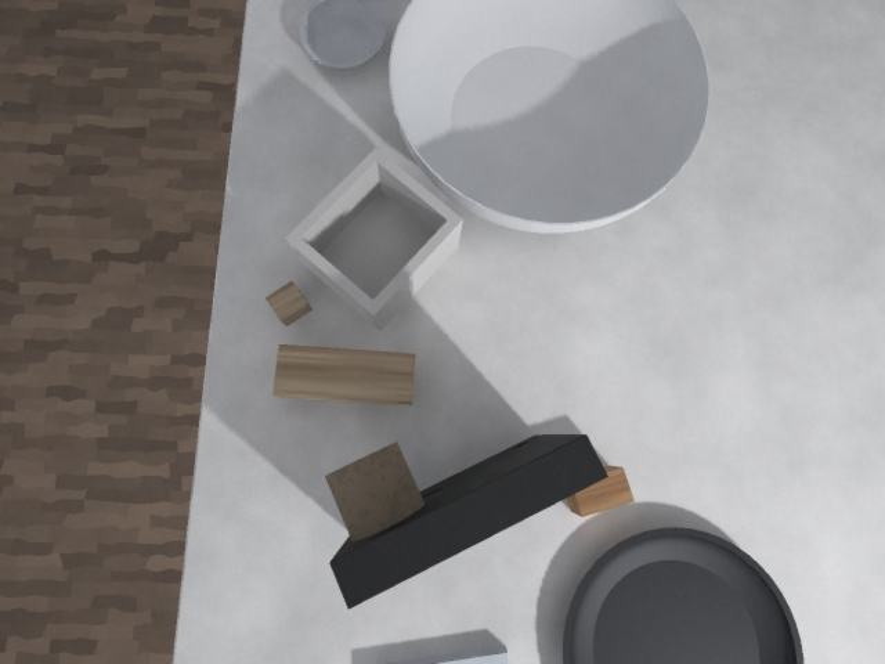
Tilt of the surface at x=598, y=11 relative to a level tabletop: 44°
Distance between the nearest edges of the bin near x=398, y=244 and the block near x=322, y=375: 0.016 m
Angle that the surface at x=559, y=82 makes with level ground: 0°
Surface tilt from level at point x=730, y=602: 0°
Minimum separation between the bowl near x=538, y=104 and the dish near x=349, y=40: 0.029 m
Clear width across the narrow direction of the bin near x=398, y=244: 0.057 m
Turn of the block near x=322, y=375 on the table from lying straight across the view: 4°
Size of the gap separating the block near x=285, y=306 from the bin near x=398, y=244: 0.014 m
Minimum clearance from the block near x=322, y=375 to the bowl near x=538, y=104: 0.093 m
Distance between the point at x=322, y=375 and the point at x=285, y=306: 0.051 m
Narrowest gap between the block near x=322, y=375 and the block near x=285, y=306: 0.015 m
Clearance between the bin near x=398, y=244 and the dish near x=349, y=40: 0.084 m
